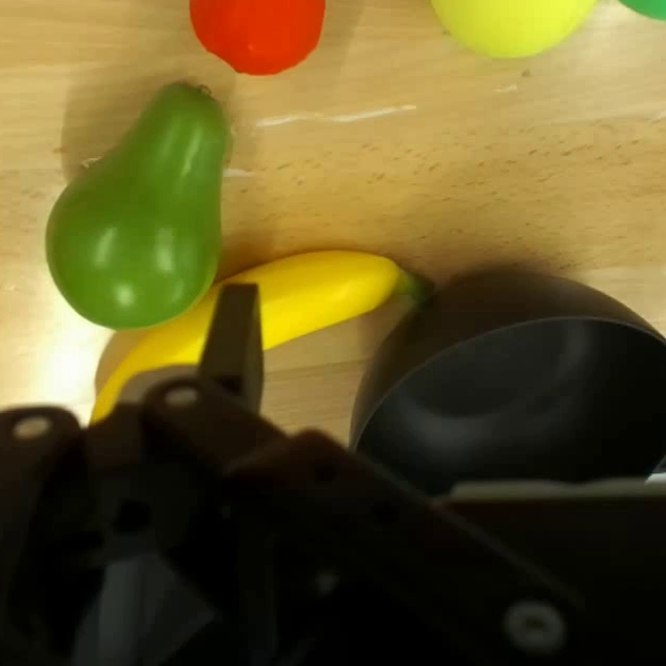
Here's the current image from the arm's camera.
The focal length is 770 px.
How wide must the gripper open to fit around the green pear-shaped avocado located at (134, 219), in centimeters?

5.7 centimeters

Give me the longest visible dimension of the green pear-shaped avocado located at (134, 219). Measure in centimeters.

8.4 centimeters

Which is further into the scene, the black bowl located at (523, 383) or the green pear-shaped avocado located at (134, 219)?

the black bowl

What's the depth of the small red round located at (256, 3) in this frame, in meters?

0.251 meters

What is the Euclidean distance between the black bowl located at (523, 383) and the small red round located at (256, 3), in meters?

0.253 meters

